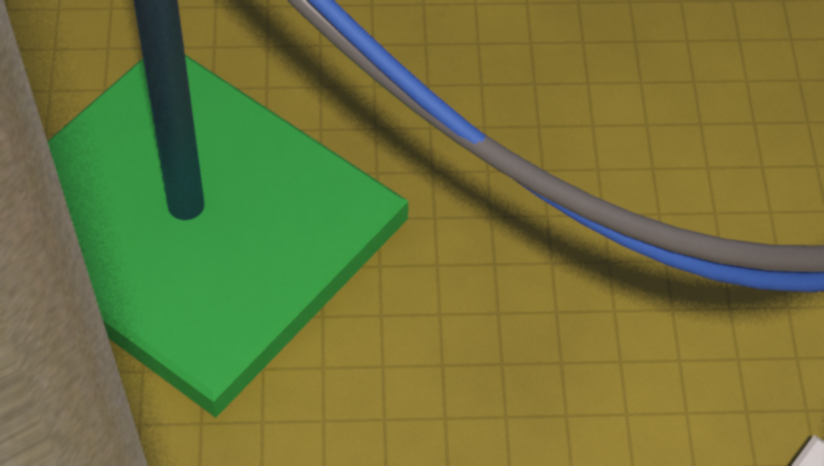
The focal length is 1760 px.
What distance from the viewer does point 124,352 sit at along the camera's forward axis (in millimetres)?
580

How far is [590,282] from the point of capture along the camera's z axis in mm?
600

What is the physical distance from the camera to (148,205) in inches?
23.44

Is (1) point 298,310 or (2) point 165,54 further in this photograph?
(1) point 298,310

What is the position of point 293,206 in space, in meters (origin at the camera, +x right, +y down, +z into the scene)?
(-0.040, -0.009, 0.597)

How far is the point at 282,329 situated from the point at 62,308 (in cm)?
36.0

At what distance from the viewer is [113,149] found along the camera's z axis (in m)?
0.61

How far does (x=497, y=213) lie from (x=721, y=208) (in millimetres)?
79

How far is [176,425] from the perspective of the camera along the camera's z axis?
566mm

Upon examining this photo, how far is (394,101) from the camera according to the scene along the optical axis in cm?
64.2

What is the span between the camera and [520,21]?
66.4 cm

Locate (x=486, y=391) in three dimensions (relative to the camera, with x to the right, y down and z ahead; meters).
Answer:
(0.024, 0.052, 0.575)

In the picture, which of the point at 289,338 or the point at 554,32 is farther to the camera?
the point at 554,32

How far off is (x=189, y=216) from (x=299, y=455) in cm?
9.1

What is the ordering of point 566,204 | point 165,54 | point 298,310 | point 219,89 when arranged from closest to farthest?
point 566,204
point 165,54
point 298,310
point 219,89

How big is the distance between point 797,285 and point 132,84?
30.1 centimetres

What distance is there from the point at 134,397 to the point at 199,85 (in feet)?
0.39

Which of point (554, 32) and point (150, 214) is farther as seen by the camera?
point (554, 32)

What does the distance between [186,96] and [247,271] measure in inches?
2.73

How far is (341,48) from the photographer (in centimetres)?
45.4

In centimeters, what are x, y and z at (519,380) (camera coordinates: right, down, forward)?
(3.5, 4.8, 57.8)

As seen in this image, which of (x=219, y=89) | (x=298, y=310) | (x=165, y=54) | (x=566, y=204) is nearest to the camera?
(x=566, y=204)

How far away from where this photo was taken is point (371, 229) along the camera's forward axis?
0.59 metres
